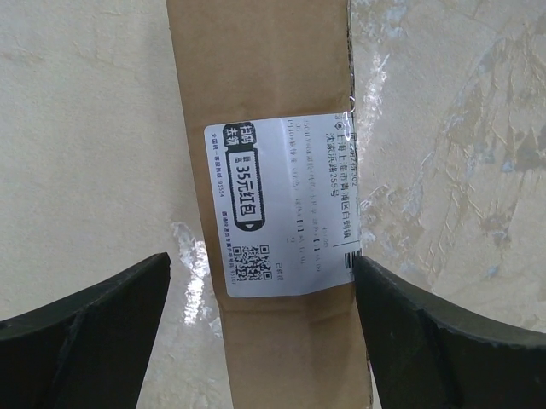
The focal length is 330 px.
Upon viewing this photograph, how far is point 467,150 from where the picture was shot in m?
0.222

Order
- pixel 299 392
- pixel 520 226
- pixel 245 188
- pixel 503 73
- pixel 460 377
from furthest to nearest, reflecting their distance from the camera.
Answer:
1. pixel 520 226
2. pixel 503 73
3. pixel 299 392
4. pixel 245 188
5. pixel 460 377

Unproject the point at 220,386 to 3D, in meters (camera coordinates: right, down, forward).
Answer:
(-0.043, 0.132, 0.243)

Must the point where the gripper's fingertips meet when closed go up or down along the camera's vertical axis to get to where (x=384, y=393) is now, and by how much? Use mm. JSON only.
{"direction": "down", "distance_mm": 35}

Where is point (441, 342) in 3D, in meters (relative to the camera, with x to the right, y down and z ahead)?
(0.035, 0.029, 0.070)

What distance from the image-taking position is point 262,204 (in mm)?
139

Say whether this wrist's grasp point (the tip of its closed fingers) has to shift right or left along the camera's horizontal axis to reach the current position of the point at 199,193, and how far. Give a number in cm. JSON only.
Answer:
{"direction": "left", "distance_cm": 2.6}

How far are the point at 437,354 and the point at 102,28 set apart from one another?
22.7 centimetres

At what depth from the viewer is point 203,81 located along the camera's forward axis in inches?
5.12

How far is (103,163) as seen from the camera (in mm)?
206

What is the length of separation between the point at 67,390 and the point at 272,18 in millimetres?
133

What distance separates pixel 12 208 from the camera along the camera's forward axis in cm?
20.7

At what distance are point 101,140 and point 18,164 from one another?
0.176ft

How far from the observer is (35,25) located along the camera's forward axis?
189 mm

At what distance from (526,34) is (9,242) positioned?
1.172ft

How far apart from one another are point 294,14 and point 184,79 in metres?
0.049

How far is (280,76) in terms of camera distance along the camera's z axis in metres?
0.130

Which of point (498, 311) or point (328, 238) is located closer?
point (328, 238)

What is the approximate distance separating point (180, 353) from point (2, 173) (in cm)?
16.3

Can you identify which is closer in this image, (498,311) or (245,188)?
(245,188)

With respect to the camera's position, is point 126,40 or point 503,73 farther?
point 503,73

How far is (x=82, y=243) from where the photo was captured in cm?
21.5

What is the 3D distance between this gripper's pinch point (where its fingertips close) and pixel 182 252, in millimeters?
92

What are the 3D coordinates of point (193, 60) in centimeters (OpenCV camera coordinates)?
(-3.3, -5.7, 12.9)

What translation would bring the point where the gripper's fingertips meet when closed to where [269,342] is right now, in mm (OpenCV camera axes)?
(4, 38, 5)

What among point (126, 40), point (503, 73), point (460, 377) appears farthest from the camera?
point (503, 73)

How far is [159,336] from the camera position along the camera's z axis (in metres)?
0.232
